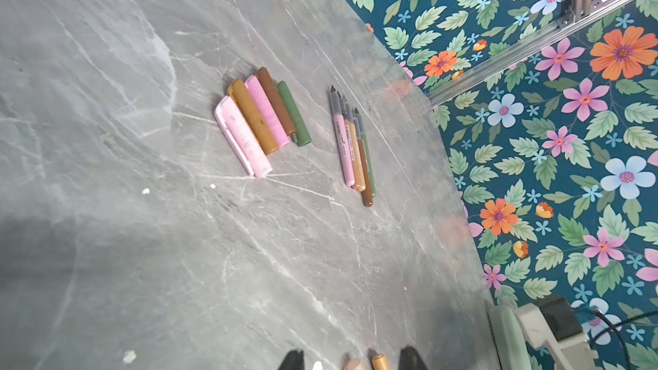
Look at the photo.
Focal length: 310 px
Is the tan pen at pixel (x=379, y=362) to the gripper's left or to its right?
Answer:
Relative to my fingers, the tan pen at pixel (x=379, y=362) is on my right.
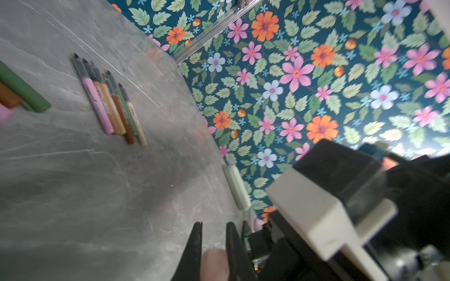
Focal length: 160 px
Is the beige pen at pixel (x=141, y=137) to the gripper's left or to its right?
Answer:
Relative to my fingers, the beige pen at pixel (x=141, y=137) is on my left.
